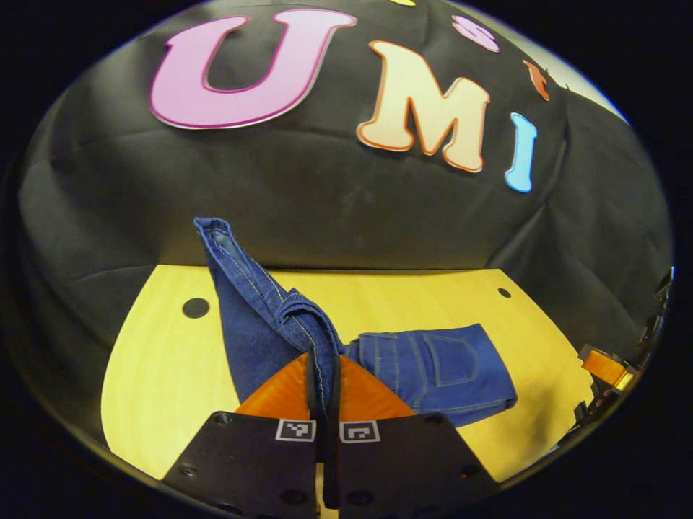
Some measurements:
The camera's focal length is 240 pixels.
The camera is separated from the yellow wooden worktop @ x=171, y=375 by 8.8 in.
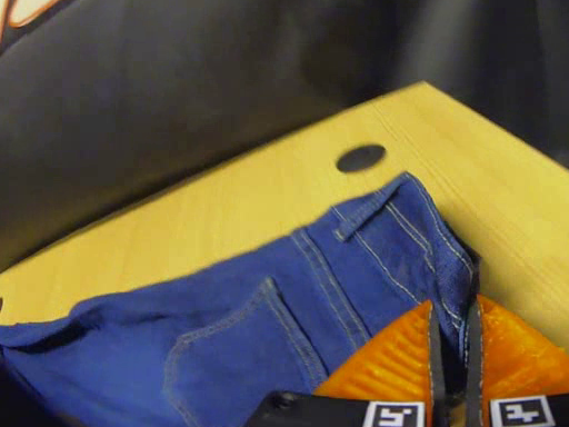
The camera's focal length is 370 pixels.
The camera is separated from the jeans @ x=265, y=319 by 9.0 in.
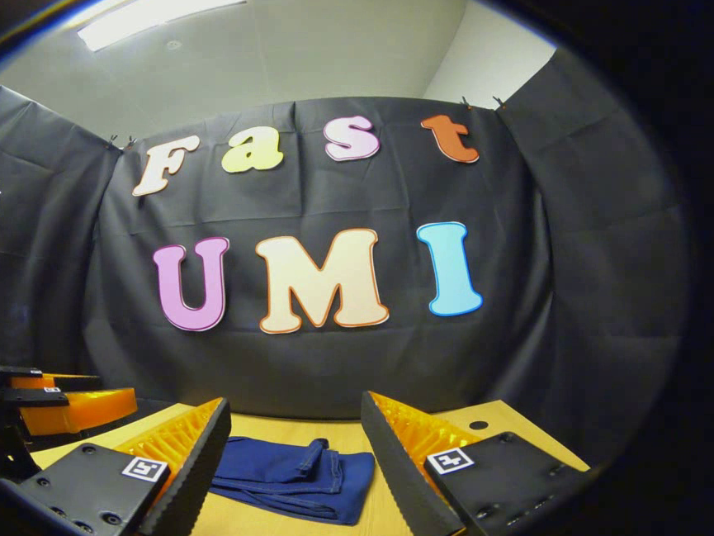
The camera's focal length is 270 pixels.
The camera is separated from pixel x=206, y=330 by 27.5 in.
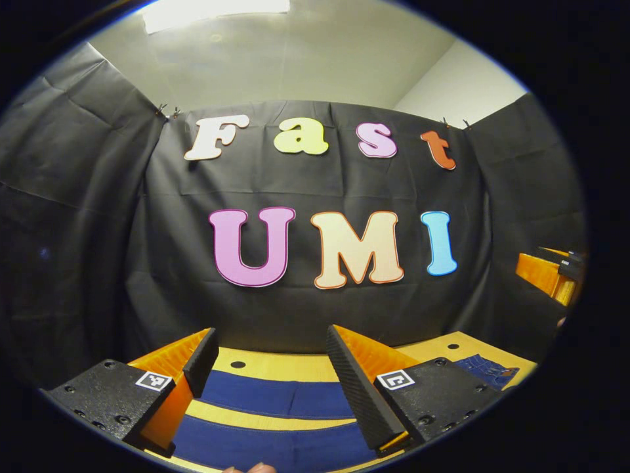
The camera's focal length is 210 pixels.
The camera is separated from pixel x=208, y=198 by 25.2 in.
